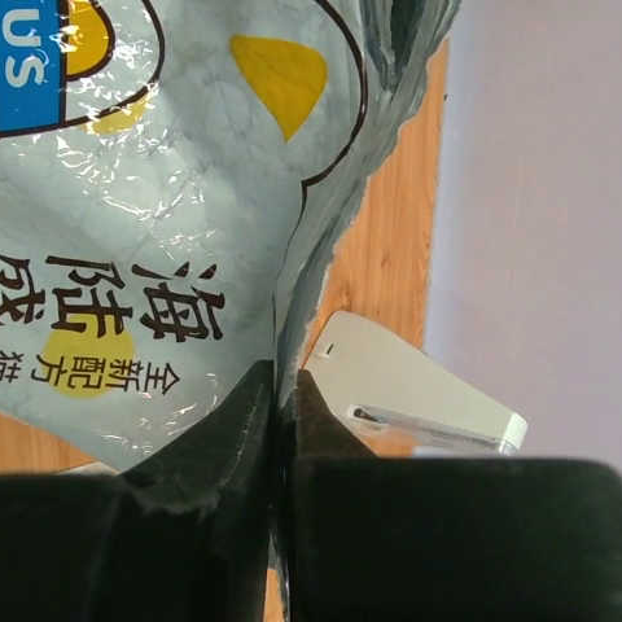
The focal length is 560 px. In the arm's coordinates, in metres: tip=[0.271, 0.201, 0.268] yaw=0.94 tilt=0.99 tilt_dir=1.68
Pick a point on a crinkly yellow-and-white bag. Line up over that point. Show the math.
Crinkly yellow-and-white bag: at (66, 171)
Where the gripper would land: (244, 361)
Gap right in the picture ≈ -0.034 m
Gap up in the picture ≈ 0.053 m
Picture right, in the arm's axes = (cos(yaw), sin(yaw)) = (cos(0.94), sin(0.94)) = (0.590, 0.808)
Picture up, in the arm's axes = (-sin(yaw), cos(yaw)) = (-0.808, 0.590)
Move = gap right * picture right + gap up * picture up = -0.034 * (0.590, 0.808) + 0.053 * (-0.808, 0.590) = (-0.063, 0.004) m
Target = tip + move = (0.271, 0.201) + (-0.063, 0.004) = (0.208, 0.205) m
Distance to move = sqrt((-0.063)^2 + 0.004^2) = 0.063 m
Lined up already (within 0.02 m)? 0.063 >= 0.02, so no
